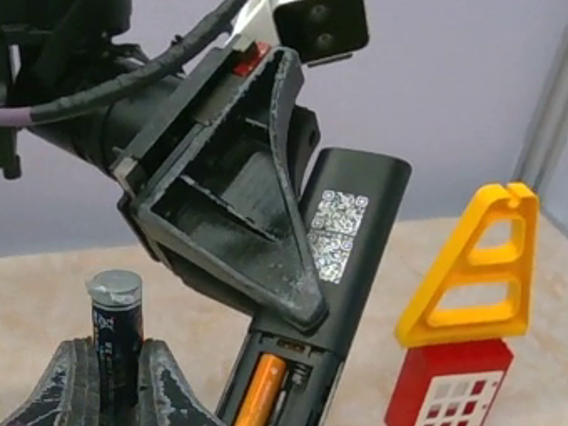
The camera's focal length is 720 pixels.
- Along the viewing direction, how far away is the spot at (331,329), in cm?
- 28 centimeters
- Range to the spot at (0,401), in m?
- 0.55 meters
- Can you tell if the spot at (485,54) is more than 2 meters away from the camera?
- no
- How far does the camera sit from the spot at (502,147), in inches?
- 37 inches
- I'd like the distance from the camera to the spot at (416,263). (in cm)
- 80 centimeters
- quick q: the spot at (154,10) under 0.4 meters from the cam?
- no
